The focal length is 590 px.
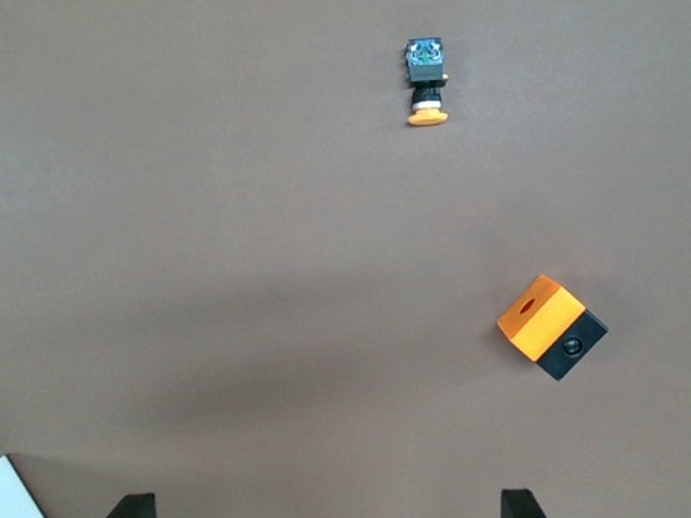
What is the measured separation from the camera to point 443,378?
0.64 metres

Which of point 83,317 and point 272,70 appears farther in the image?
point 83,317

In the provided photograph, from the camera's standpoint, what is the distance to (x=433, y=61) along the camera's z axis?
0.57 m

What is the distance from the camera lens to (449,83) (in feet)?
1.95

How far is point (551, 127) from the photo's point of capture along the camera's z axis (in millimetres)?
593

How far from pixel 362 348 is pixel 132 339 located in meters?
0.26

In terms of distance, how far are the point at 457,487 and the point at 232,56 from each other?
1.737 feet

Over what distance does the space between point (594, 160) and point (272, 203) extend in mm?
336

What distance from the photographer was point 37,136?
0.63m

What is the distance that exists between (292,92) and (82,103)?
220 mm

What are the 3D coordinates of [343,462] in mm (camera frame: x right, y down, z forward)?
(-1, 235, 662)

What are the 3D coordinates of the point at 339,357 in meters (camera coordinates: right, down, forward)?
(-0.006, 0.109, 0.643)

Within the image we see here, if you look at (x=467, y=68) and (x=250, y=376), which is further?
(x=250, y=376)

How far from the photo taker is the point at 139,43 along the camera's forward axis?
610 millimetres

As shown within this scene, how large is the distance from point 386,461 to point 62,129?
1.652 ft

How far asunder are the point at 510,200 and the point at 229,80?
314mm

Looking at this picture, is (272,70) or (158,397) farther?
(158,397)

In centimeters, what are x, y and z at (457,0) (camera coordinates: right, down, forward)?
(11.1, -25.4, 58.3)

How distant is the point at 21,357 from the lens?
66.8 centimetres

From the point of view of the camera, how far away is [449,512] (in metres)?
0.66

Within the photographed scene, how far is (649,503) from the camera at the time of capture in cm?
64.4
